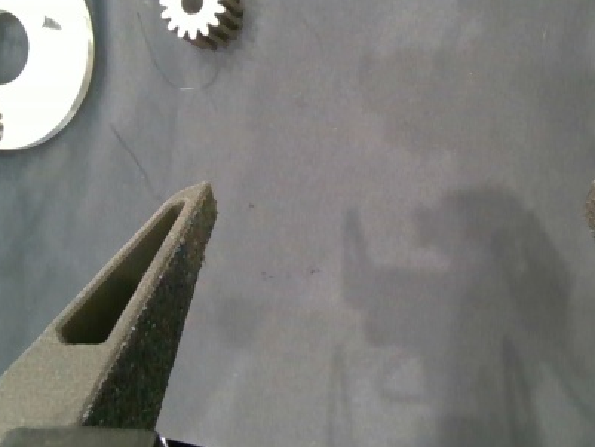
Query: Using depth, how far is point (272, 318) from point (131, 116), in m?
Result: Close to 0.163 m.
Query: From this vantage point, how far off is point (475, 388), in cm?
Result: I'd estimate 27.5 cm.
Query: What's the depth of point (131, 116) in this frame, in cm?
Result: Estimated at 33.5 cm.
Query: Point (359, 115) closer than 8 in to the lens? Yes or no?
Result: No.
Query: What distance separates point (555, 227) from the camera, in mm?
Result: I'd estimate 255 mm.
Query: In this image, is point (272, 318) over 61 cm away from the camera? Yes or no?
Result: No.
